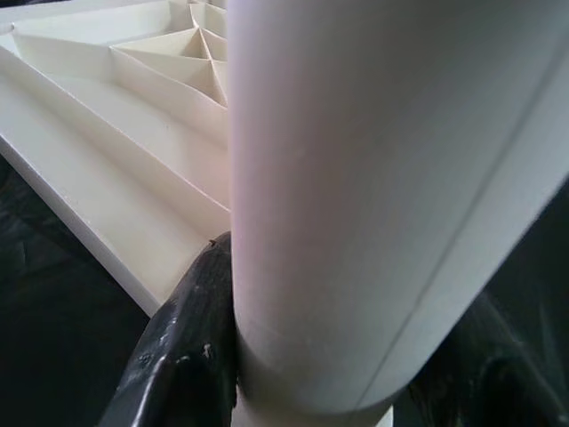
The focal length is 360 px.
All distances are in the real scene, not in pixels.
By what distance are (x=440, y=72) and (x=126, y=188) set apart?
140mm

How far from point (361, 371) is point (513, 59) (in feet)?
0.158

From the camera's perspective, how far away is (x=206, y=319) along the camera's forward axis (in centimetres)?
5.9

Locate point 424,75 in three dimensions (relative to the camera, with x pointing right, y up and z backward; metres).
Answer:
(0.016, 0.015, -0.040)

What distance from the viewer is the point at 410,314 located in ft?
0.174

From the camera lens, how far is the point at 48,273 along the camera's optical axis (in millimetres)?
156

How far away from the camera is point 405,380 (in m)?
0.062

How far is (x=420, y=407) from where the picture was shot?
6.3 cm

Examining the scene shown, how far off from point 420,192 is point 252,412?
54 mm

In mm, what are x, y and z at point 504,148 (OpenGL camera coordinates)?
(28, 8, -46)

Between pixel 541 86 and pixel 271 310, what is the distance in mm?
46

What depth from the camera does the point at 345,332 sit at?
0.053 metres

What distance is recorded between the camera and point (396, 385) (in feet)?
0.204

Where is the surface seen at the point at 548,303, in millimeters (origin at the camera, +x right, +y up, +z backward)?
(126, -46, -170)

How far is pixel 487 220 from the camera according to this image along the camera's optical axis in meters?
0.053

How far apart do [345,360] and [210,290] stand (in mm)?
25

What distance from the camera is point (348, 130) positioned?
4.5 centimetres
